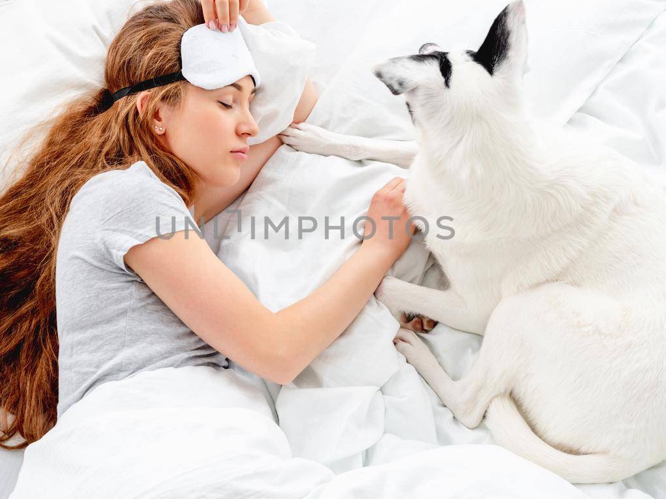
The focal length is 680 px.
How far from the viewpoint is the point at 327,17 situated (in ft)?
5.65

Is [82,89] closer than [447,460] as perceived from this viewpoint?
No

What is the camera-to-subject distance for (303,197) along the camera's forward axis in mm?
1445

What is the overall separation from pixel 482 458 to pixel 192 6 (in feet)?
3.46

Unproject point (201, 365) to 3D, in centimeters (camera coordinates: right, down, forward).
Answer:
(-25, 22, 129)

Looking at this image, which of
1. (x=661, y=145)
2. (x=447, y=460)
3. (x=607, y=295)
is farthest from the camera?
(x=661, y=145)

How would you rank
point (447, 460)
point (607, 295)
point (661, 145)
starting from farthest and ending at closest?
point (661, 145) > point (607, 295) > point (447, 460)

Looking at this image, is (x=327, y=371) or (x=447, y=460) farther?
(x=327, y=371)

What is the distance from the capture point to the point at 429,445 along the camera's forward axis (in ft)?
4.05

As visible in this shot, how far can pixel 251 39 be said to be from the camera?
144cm

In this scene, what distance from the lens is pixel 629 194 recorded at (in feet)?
4.02

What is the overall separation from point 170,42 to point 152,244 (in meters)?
0.44

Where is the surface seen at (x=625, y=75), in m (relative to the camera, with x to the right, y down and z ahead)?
(0.64, -0.38, 1.51)

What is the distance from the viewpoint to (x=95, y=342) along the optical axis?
1.23 meters

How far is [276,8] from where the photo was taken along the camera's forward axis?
5.70ft

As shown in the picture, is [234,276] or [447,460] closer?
[447,460]

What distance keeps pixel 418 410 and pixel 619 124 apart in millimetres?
752

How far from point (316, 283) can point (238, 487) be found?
1.55ft

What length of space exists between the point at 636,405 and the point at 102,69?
4.15 feet

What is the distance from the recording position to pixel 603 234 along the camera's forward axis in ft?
4.00

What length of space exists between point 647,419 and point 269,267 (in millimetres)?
726

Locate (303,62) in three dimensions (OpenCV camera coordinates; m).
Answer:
(-0.07, -0.42, 1.50)

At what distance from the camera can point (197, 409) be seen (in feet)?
3.60
